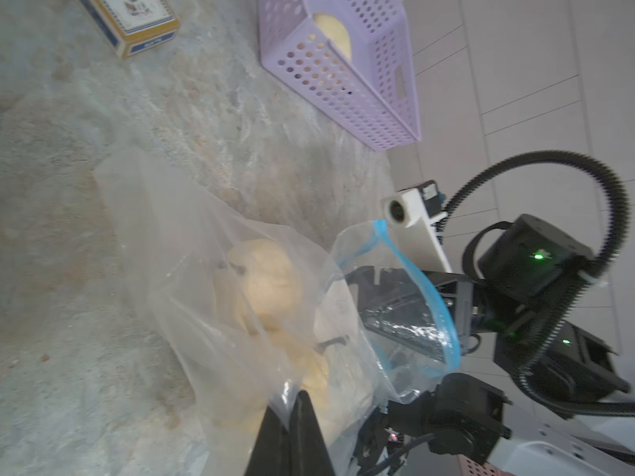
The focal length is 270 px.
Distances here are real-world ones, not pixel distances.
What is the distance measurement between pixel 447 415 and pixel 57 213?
426 mm

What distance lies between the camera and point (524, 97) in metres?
0.508

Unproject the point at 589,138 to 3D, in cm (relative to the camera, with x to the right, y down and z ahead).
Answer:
(43.0, -14.8, 47.5)

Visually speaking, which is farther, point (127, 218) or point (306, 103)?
point (306, 103)

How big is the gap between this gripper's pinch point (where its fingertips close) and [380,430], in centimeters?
35.3

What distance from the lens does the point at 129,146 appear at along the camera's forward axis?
0.191 meters

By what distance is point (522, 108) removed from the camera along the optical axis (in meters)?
0.512

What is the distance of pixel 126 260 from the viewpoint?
0.583 feet

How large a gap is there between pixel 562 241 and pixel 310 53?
0.966 feet

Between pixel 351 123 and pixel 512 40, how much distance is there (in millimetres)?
316

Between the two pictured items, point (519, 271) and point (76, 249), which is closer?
point (76, 249)

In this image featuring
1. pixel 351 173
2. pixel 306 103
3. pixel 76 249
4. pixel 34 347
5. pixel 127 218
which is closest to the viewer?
pixel 34 347

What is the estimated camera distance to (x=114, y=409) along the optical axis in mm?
159

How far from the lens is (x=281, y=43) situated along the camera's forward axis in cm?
29.2

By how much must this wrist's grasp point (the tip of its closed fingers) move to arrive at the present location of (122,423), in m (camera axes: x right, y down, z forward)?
(-0.122, 0.062, 0.068)

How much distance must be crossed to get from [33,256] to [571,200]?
70.0cm

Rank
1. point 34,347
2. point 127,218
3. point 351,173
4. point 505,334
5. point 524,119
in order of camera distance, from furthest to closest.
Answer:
point 524,119 → point 351,173 → point 505,334 → point 127,218 → point 34,347

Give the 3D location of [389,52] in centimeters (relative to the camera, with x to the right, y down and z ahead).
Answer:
(13.8, -34.0, 55.2)

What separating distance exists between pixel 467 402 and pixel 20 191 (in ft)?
1.492

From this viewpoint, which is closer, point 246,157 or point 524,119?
point 246,157

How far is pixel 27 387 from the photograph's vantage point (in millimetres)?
130

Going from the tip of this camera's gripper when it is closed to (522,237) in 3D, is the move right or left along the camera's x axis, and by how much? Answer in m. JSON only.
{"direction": "right", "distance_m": 0.173}

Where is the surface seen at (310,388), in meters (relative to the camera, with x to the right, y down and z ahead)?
(-0.003, 0.062, 0.115)

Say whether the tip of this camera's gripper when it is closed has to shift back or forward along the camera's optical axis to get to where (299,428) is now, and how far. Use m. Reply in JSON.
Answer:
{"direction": "back", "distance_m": 0.023}

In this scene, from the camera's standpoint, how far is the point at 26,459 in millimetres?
125

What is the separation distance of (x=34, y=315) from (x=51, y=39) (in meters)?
0.167

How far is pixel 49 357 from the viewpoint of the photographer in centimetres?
13.9
